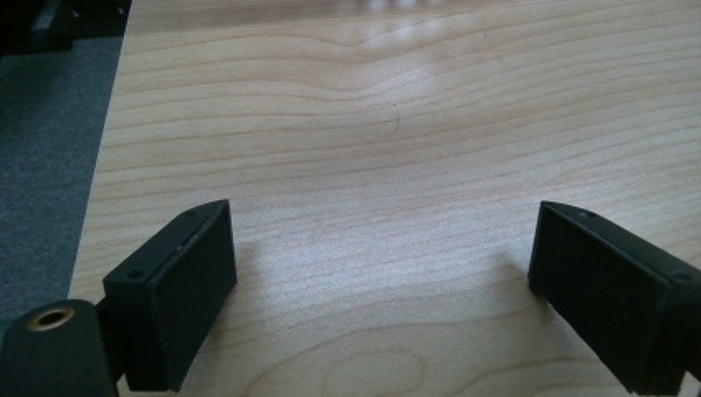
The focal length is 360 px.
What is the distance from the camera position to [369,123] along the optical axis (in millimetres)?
130

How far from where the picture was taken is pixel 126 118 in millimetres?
132

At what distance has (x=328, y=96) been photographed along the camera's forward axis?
136 mm

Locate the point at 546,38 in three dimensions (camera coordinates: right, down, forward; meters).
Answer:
(0.082, -0.067, 0.149)

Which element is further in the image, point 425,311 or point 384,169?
point 384,169

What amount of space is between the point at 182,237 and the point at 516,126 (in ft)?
0.374

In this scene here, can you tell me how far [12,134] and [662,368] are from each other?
54.80 inches

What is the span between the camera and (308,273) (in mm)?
105

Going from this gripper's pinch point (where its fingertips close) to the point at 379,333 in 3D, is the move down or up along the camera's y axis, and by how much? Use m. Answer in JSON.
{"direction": "down", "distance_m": 0.029}

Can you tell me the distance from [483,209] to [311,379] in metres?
0.071

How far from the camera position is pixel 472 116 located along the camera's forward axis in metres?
0.131

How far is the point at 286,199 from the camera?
0.380ft

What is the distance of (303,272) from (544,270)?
0.063 meters

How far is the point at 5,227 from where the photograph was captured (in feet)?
2.842

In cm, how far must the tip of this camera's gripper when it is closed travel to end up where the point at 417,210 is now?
1.2

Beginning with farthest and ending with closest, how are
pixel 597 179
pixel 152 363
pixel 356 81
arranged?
pixel 356 81, pixel 597 179, pixel 152 363

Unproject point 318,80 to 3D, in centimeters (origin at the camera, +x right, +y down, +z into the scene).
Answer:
(-1.3, -4.6, 14.0)

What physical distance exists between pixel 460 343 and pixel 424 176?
5.2 centimetres

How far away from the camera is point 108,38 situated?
3.911 ft

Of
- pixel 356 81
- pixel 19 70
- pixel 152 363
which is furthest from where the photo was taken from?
pixel 19 70

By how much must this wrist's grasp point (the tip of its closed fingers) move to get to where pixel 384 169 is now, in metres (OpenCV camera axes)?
(0.002, -0.017, 0.007)

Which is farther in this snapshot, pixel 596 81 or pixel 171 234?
pixel 596 81

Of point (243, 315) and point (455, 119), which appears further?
point (455, 119)

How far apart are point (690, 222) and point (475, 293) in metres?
0.073

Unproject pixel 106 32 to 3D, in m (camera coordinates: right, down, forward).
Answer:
(-0.842, -0.575, 1.228)

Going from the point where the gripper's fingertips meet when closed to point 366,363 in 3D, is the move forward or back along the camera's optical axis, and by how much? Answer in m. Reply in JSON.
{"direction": "back", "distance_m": 0.020}

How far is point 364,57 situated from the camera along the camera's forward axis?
0.475ft
